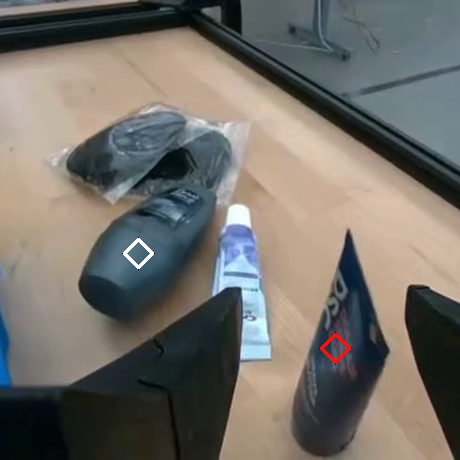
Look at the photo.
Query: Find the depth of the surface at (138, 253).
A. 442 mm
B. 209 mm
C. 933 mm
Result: B. 209 mm
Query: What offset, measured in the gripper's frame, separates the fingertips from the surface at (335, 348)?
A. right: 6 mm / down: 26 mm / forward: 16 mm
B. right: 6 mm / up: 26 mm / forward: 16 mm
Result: A. right: 6 mm / down: 26 mm / forward: 16 mm
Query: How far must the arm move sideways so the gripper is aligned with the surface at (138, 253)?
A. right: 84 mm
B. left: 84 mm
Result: B. left: 84 mm
